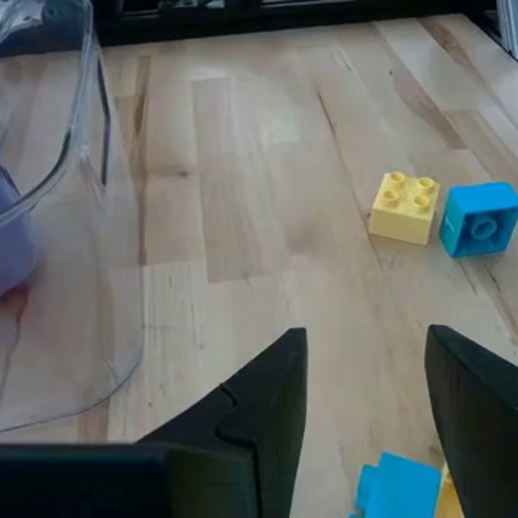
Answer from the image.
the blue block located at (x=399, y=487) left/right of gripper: Right.
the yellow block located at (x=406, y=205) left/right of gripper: Right.
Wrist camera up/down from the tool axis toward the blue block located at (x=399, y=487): Down.
